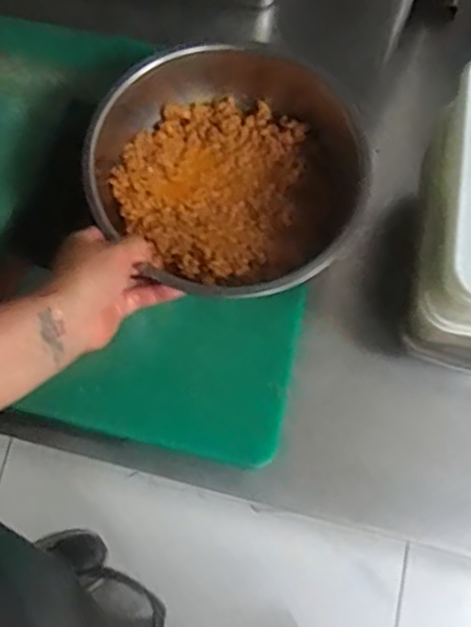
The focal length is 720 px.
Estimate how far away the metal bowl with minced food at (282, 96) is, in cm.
67.8
